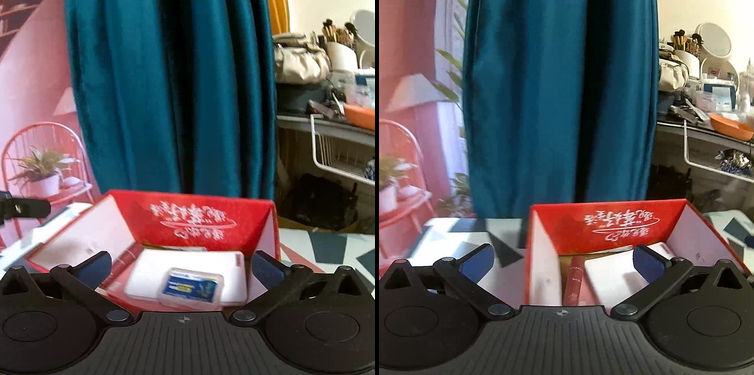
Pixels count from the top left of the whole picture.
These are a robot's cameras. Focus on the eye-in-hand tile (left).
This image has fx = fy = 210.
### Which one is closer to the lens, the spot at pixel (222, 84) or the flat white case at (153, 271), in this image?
flat white case at (153, 271)

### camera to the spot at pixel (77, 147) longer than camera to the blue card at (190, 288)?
yes

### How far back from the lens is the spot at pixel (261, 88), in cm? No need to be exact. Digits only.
43

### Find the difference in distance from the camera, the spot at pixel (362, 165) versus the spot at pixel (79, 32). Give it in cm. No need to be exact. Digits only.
6

